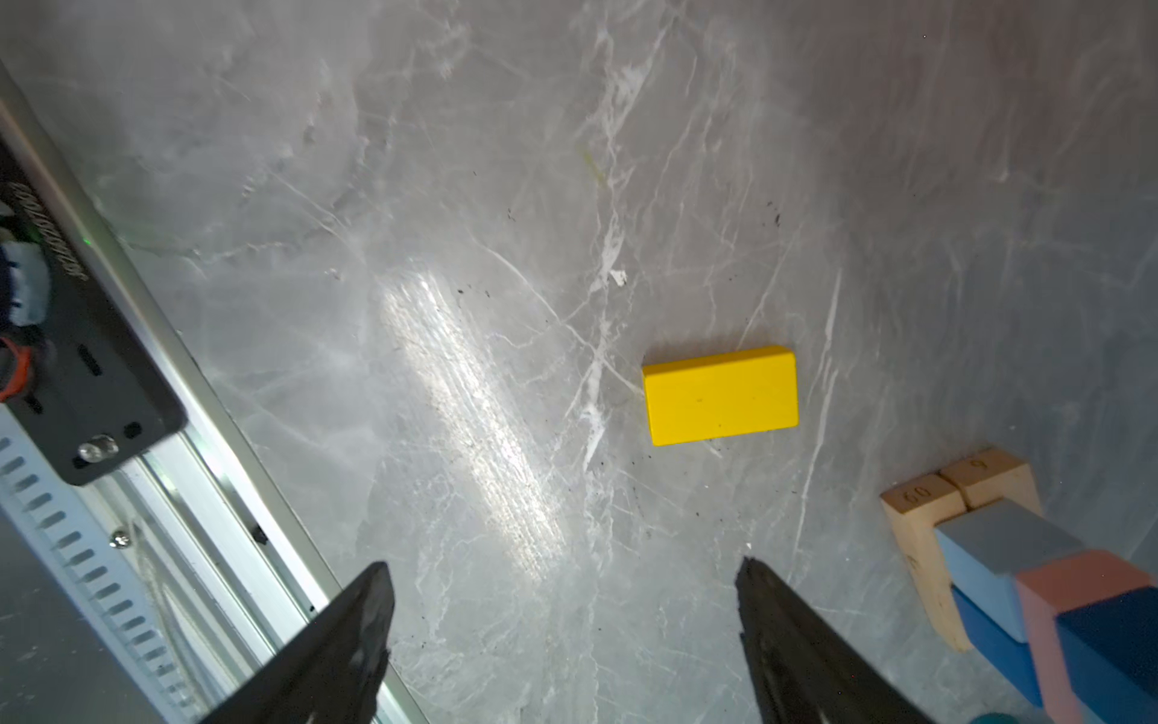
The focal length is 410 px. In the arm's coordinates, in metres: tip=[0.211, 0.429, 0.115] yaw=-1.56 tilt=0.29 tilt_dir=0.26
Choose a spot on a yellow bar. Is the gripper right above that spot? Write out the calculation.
Yellow bar: pixel (721, 396)
Where the gripper would land: (576, 425)
Gap right in the picture ≈ 0.060 m
Gap up in the picture ≈ 0.019 m
Picture right, in the arm's axes = (cos(yaw), sin(yaw)) = (cos(-1.56), sin(-1.56)) = (0.011, -1.000)
Picture up, in the arm's axes = (-sin(yaw), cos(yaw)) = (1.000, 0.011)
Move = gap right × picture right + gap up × picture up = 0.060 × (0.011, -1.000) + 0.019 × (1.000, 0.011) = (0.020, -0.060) m
Goal = tip + move = (0.211, 0.429) + (0.020, -0.060) = (0.231, 0.369) m
Length of the move = √(0.020² + (-0.060)²) = 0.063 m
Lined up (within 0.02 m)? 0.063 ≥ 0.02, so no
